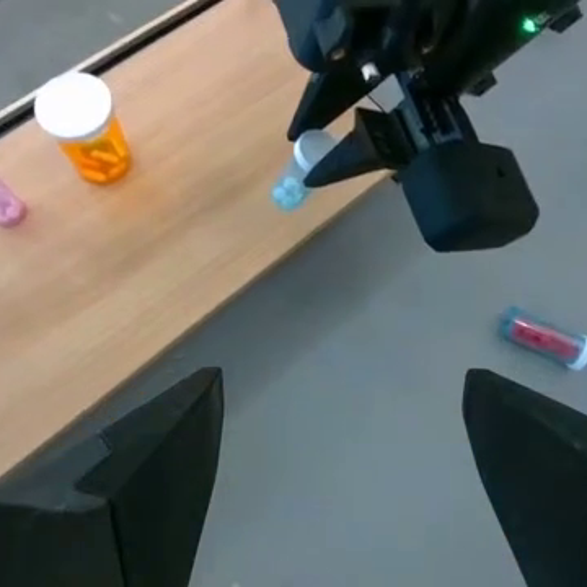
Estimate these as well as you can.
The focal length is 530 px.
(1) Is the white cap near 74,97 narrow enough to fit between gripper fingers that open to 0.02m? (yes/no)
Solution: No
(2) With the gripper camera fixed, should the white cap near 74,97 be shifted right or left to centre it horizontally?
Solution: Right
